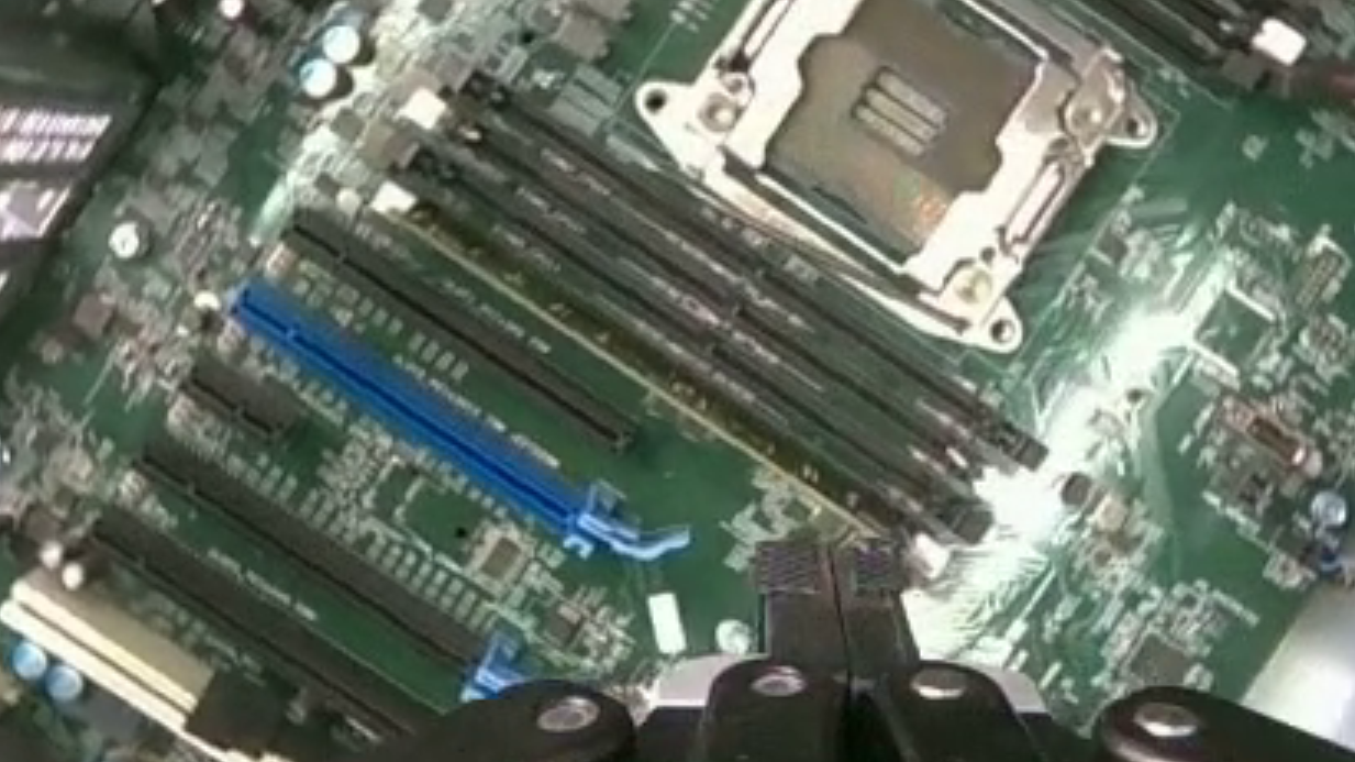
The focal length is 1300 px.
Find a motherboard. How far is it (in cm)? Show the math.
Pixel: (717, 123)
Opposite edges: (162, 19), (1281, 631)
Apparent span = sqrt((1281 - 162)^2 + (631 - 19)^2) = 1275 px
True span ≈ 29.3 cm
Depth = focal length * true span / apparent span = 1300 * 29.3 / 1275 = 29.9 cm
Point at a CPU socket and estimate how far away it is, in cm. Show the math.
Pixel: (901, 113)
Opposite edges: (742, 11), (1056, 217)
Apparent span = sqrt((1056 - 742)^2 + (217 - 11)^2) = 376 px
True span ≈ 8.5 cm
Depth = focal length * true span / apparent span = 1300 * 8.5 / 376 = 29.4 cm
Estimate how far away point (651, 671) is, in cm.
29.7
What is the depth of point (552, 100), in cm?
29.5
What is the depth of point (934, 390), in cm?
29.3
